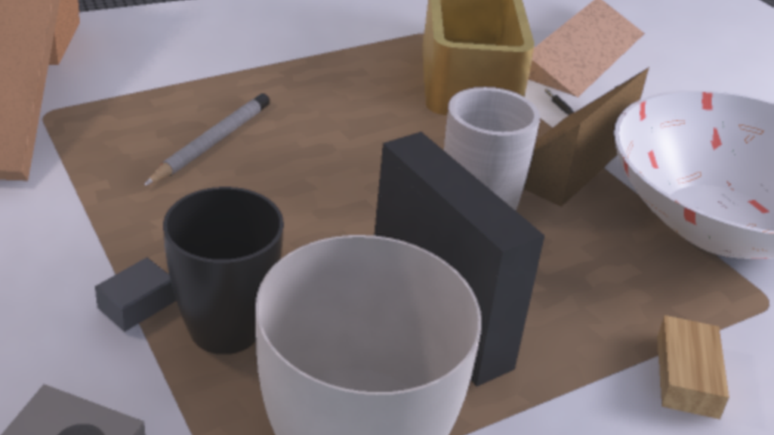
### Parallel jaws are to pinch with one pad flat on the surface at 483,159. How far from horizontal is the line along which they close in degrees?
1°

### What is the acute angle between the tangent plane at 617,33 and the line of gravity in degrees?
66°

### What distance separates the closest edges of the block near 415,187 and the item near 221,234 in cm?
7.1 cm

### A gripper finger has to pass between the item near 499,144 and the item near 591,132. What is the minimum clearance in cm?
0.6 cm

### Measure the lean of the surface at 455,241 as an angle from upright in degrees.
0°

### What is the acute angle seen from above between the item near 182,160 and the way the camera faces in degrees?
26°

